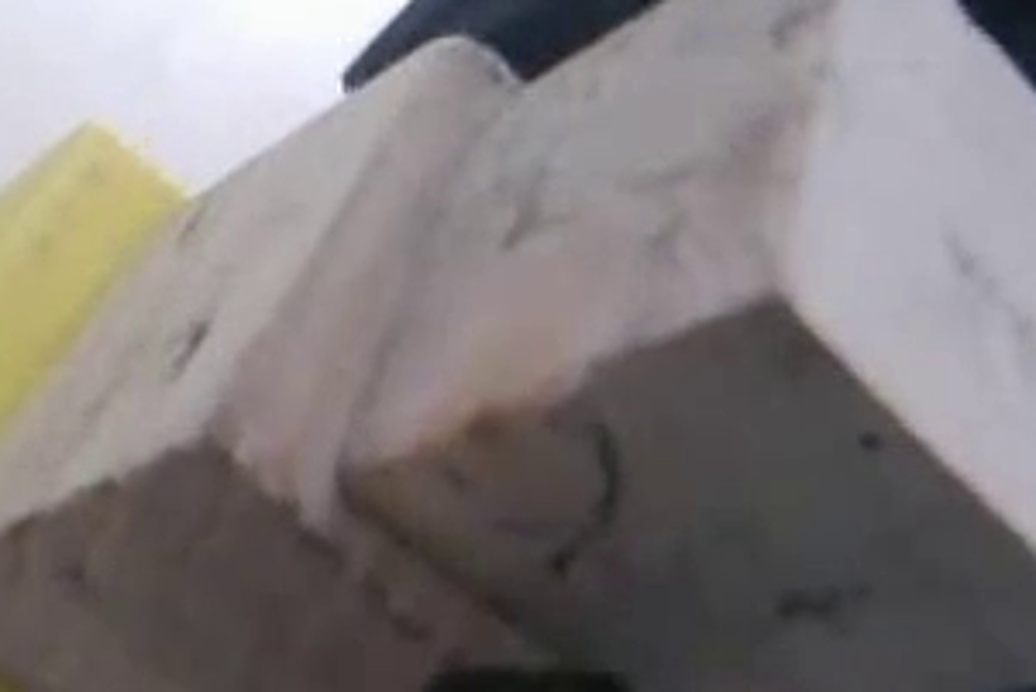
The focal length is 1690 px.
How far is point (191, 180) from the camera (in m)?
0.36
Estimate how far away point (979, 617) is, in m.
0.11
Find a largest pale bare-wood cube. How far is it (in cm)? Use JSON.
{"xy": [762, 390], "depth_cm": 9.7}
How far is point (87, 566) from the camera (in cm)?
13.2
